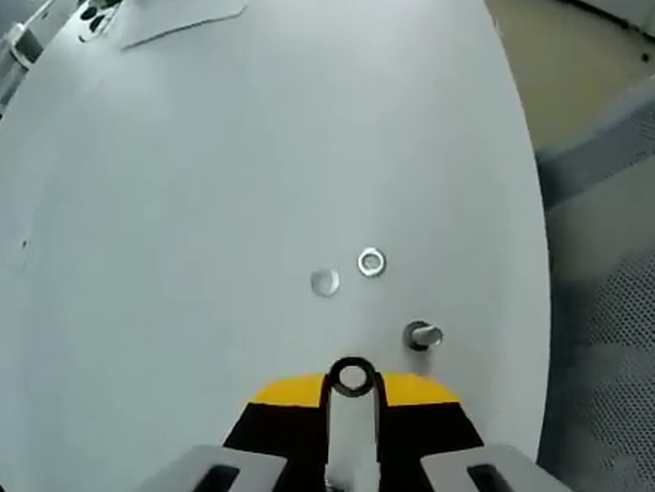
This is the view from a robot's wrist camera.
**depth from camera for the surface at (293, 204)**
Along the camera's viewing axis, the surface at (293, 204) is 23.5 centimetres out.

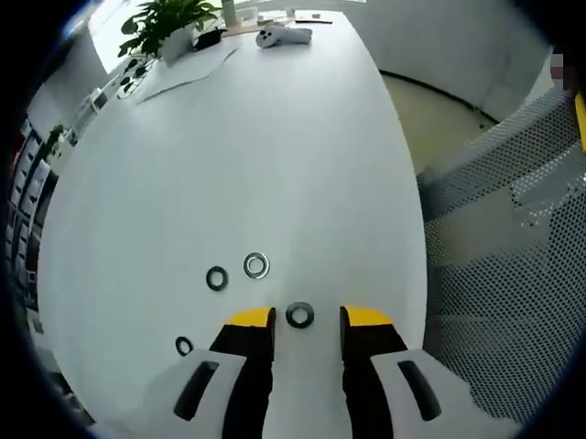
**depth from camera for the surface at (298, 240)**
Along the camera's viewing axis, the surface at (298, 240) is 14.2 centimetres out.

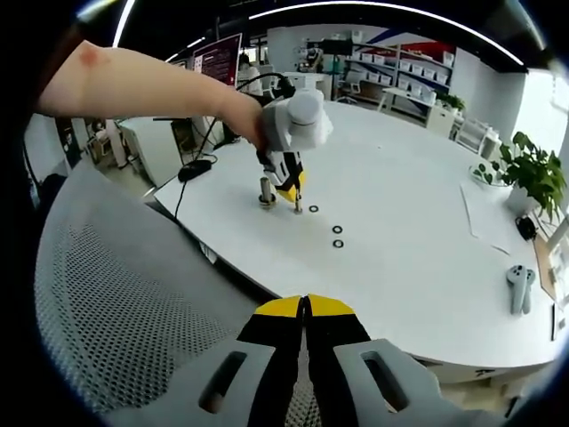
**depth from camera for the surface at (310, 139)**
Along the camera's viewing axis, the surface at (310, 139) is 20.1 centimetres out.

